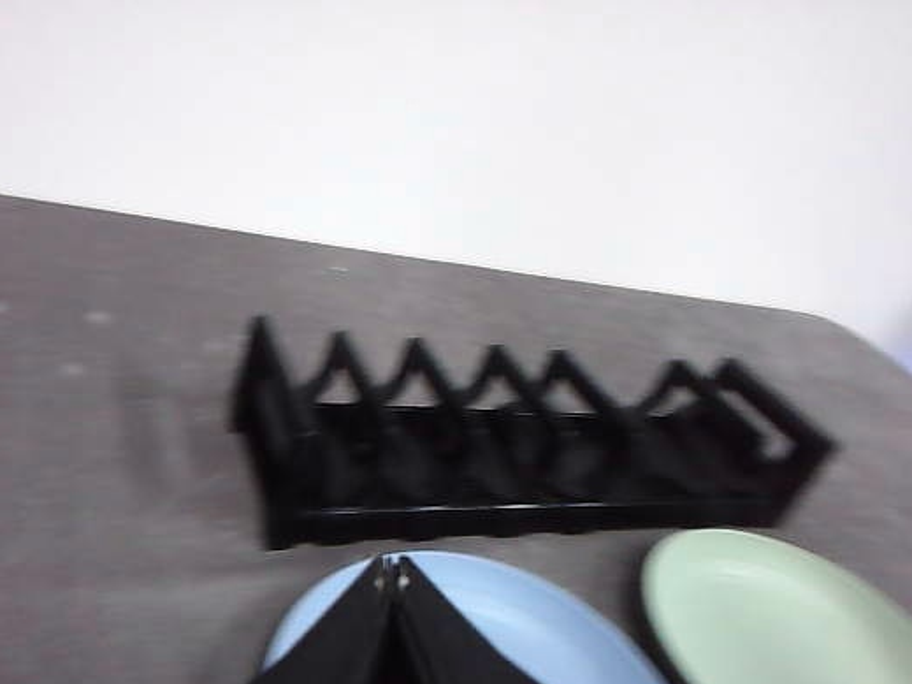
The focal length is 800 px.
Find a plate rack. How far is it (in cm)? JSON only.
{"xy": [519, 459], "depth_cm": 52.5}
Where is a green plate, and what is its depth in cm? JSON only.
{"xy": [800, 644], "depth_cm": 48.9}
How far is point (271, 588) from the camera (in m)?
0.406
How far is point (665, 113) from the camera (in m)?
0.832
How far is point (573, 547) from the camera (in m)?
0.508
